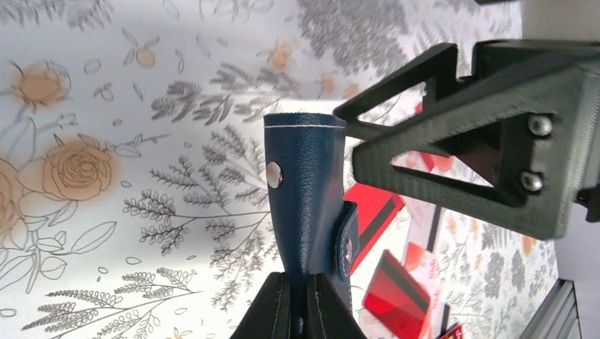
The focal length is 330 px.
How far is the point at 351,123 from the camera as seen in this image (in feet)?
0.632

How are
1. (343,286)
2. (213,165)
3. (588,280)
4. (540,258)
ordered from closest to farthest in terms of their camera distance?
(343,286) < (213,165) < (540,258) < (588,280)

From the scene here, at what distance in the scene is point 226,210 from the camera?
19.0 cm

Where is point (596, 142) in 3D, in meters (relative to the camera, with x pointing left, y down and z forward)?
(-0.094, -0.009, 0.105)

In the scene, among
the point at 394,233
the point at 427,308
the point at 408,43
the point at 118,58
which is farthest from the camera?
the point at 408,43

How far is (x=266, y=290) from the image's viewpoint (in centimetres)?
7.8

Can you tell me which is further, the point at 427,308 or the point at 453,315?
the point at 453,315

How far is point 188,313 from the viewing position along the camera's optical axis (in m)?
0.170

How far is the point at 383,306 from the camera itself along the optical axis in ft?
0.902

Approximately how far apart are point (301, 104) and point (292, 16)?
0.064m

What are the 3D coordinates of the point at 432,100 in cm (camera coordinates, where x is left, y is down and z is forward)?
(-7.6, -4.0, 19.1)

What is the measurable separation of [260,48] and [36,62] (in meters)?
0.122

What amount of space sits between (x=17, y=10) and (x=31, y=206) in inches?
3.25

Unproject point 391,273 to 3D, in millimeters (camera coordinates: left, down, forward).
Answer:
(-79, 90, 285)

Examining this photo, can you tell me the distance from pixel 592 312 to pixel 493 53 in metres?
0.779

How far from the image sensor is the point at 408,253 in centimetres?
30.5

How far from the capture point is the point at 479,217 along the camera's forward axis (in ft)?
0.414

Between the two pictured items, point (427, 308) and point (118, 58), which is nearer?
point (118, 58)

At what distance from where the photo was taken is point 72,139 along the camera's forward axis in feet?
0.470

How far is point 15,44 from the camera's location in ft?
0.437

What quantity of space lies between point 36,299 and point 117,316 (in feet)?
0.109

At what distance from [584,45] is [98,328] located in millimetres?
222

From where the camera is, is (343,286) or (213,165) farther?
(213,165)
